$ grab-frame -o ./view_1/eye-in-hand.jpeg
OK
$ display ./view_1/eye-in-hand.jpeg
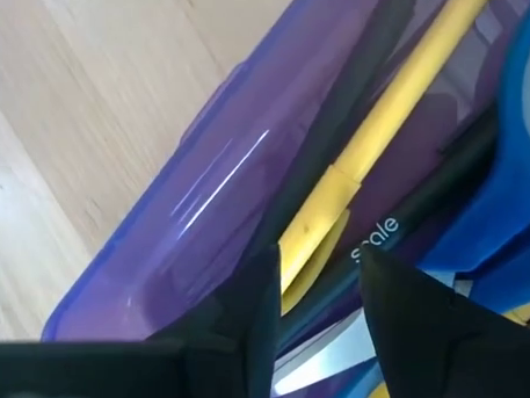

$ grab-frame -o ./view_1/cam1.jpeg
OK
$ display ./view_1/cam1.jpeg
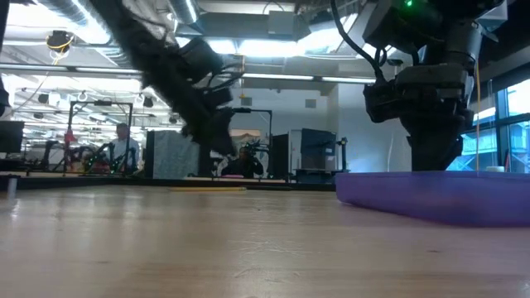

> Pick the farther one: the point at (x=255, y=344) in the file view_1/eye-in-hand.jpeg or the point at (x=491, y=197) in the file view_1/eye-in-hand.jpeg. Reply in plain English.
The point at (x=491, y=197) in the file view_1/eye-in-hand.jpeg, it's more distant.
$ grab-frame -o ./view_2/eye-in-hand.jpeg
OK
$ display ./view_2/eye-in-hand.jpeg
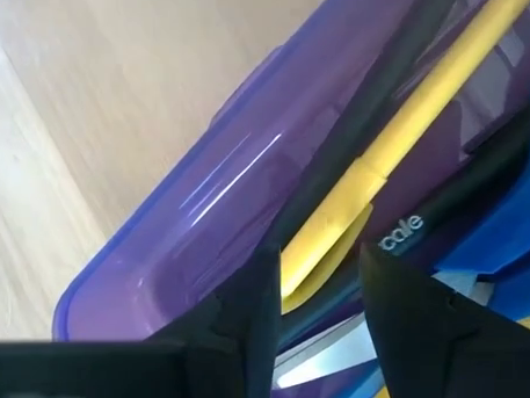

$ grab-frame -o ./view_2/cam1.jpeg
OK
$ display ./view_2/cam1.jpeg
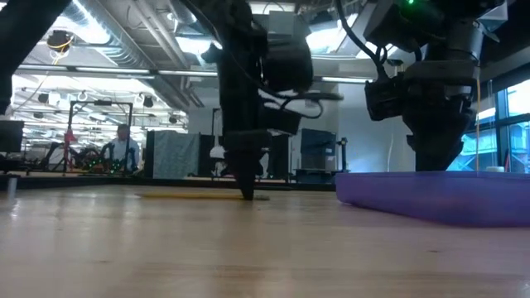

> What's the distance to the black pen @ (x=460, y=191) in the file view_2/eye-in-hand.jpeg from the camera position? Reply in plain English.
The camera is 0.104 meters from the black pen @ (x=460, y=191) in the file view_2/eye-in-hand.jpeg.
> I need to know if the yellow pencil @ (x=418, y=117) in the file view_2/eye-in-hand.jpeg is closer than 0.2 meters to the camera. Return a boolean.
True
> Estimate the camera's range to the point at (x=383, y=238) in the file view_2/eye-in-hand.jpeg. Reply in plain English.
It's 0.117 meters away.
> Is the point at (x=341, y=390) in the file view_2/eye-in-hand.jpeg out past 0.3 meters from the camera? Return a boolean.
False
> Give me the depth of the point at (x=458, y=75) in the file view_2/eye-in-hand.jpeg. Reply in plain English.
0.101 meters.
